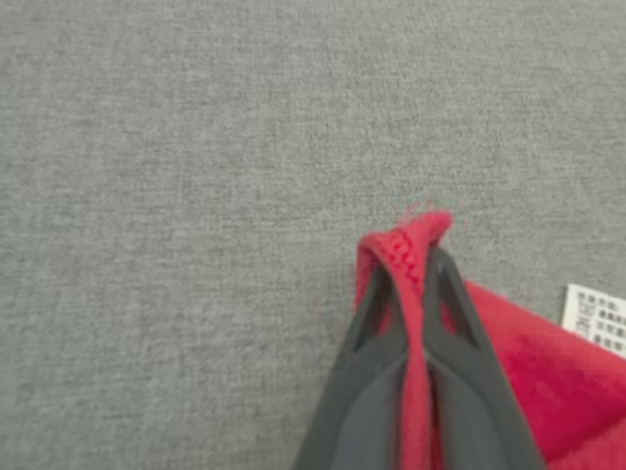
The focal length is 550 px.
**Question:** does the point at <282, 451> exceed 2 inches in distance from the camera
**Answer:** yes

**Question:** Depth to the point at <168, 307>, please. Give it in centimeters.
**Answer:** 11.6 centimeters

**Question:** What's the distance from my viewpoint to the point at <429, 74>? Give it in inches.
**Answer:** 6.1 inches

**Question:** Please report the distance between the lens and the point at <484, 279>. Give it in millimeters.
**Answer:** 117 millimeters

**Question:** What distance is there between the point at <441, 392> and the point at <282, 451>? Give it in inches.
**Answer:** 1.5 inches

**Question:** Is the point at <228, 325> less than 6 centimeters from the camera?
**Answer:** no

